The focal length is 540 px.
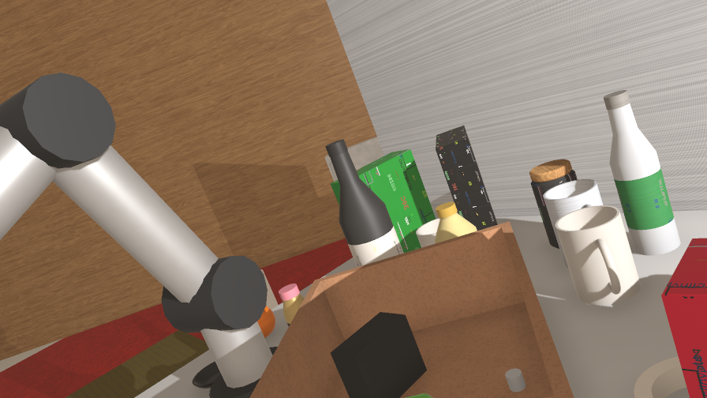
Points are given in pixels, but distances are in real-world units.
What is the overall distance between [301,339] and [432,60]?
667 mm

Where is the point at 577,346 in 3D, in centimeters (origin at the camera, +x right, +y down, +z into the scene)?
(26.1, 17.1, 63.0)

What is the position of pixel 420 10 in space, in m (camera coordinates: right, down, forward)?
(0.134, -0.375, 1.076)

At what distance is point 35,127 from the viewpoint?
0.569 meters

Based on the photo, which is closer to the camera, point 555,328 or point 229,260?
point 555,328

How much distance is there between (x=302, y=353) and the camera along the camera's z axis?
671mm

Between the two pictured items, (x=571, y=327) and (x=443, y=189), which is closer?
(x=571, y=327)

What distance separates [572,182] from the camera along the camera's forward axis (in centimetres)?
82.7

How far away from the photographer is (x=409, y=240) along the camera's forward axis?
1.024m

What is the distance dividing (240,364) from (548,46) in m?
0.706

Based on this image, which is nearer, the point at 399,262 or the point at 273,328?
the point at 399,262

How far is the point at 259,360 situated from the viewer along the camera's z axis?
0.776 meters

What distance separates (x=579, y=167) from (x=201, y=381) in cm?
75.0

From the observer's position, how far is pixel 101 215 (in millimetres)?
657

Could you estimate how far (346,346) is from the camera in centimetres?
65.3

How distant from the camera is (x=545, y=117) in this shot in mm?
968

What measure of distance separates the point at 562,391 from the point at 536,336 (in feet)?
0.262
